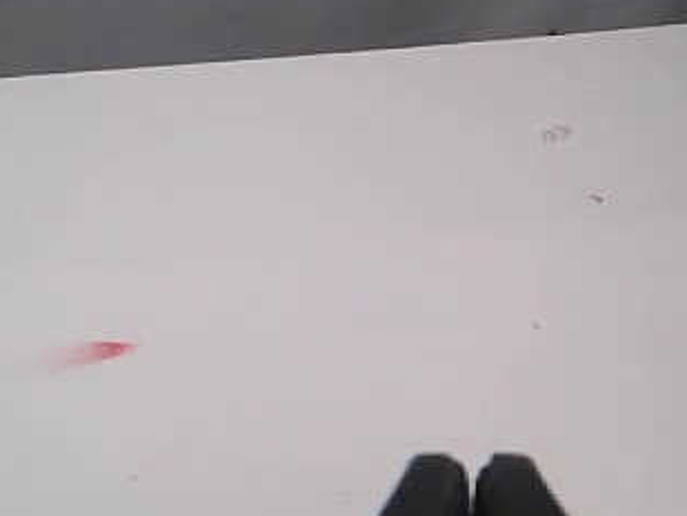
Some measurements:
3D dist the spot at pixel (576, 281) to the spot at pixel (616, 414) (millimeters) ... 82
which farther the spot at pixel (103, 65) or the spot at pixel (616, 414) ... spot at pixel (103, 65)
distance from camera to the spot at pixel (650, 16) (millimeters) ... 934
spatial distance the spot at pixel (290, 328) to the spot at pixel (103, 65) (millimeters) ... 597
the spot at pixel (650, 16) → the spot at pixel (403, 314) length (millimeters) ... 592
